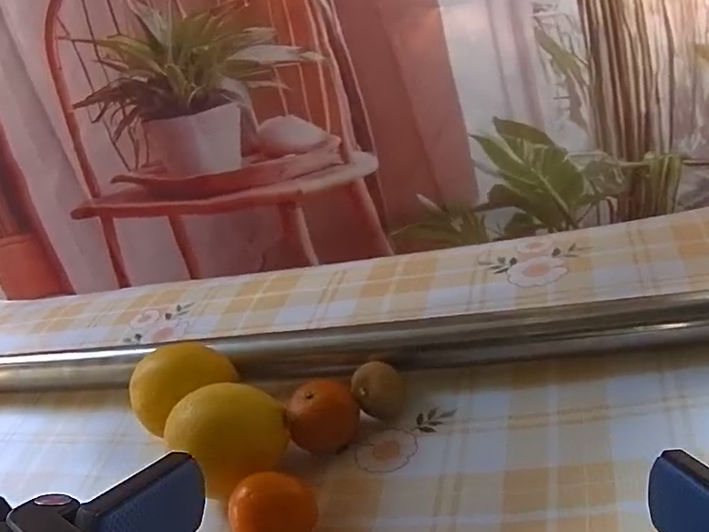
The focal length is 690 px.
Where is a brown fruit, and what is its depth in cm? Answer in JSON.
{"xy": [379, 390], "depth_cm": 33.9}
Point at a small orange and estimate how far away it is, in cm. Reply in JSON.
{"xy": [272, 510], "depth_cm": 27.6}
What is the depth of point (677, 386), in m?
0.315
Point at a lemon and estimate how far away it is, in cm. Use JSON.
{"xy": [175, 369], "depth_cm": 34.6}
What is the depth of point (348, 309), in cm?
44.9
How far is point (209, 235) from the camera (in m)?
0.880
